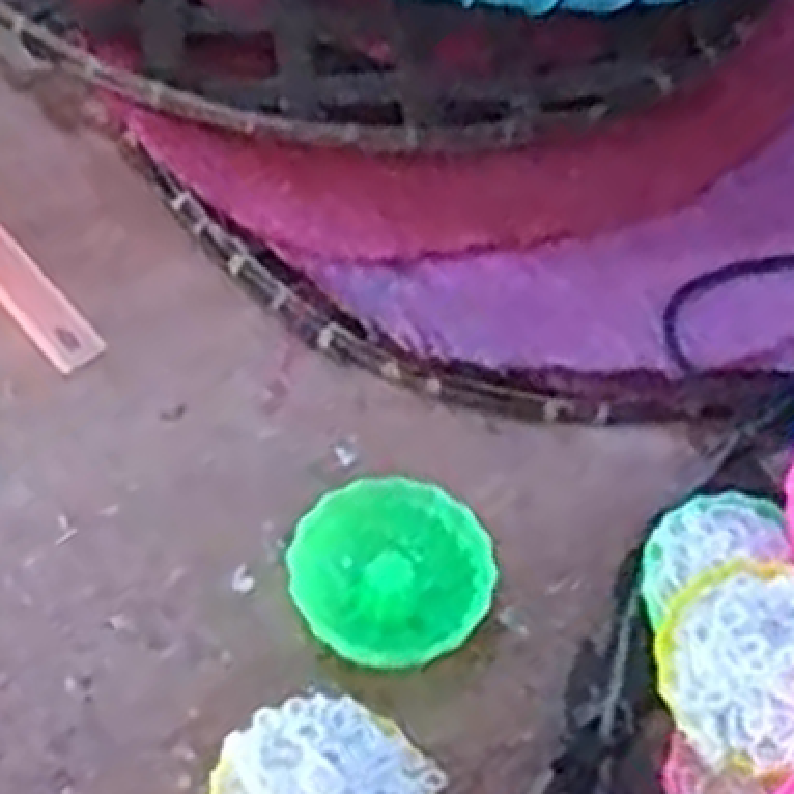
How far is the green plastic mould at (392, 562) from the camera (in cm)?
48.8
